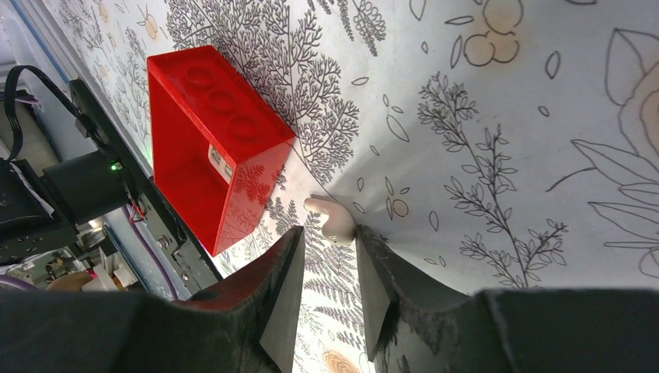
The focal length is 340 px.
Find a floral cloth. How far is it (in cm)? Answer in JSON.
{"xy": [468, 108], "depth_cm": 9.6}
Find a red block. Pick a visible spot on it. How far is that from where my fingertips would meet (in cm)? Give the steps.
Where the fingertips would meet: pixel (330, 231), depth ≈ 14.9 cm
Red block: pixel (211, 112), depth ≈ 13.9 cm
Forward = object depth − fingertip depth = 13.9 − 14.9 = -1.0 cm
Right of the fingertips ≈ -4.9 cm
Down from the fingertips ≈ -5.1 cm
Distance = √(forward² + right² + down²) = √((-1.0)² + (-4.9)² + (-5.1)²) = 7.1 cm
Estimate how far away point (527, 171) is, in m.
0.093
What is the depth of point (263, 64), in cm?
14.5
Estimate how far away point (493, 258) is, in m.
0.113
